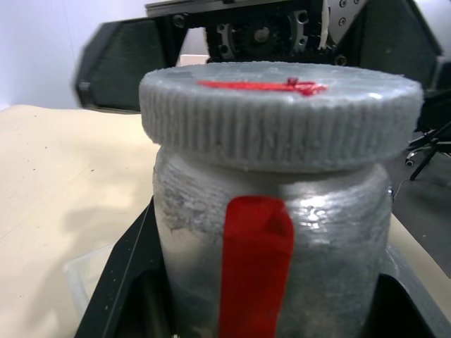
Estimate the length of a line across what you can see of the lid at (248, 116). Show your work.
Physical span ≈ 5.9 cm
Edge pixels: (141, 113), (416, 121)
Apparent span = √((416 − 141)² + (121 − 113)²) = 275 px
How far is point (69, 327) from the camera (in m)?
0.206
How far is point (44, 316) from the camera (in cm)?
21.5
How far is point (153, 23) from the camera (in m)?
0.100
